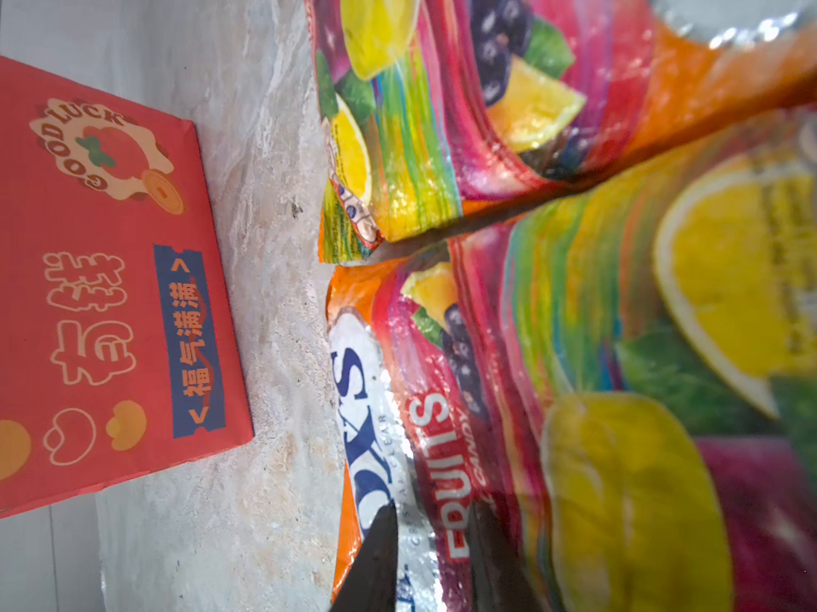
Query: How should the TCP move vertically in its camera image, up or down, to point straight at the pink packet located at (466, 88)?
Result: Up.
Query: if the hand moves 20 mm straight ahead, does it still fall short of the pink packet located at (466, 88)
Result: Yes.
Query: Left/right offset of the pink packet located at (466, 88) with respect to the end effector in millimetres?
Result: Right: 9 mm.
